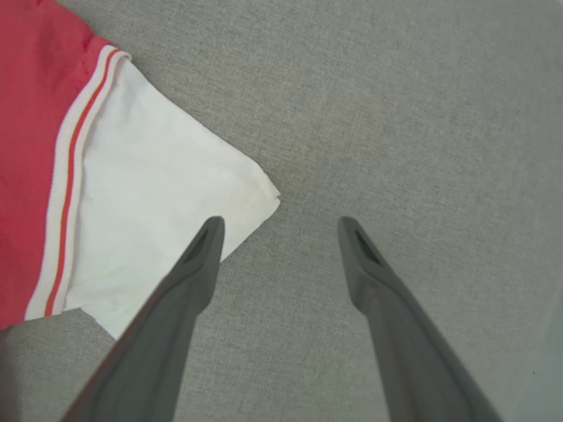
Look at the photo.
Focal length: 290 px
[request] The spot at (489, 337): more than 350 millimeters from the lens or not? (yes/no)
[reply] No
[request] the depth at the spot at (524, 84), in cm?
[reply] Approx. 22.5 centimeters
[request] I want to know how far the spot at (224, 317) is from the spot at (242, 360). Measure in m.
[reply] Approx. 0.033 meters
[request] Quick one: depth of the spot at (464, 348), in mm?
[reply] Approx. 220 millimeters
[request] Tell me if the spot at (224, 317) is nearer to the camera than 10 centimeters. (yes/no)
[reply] No
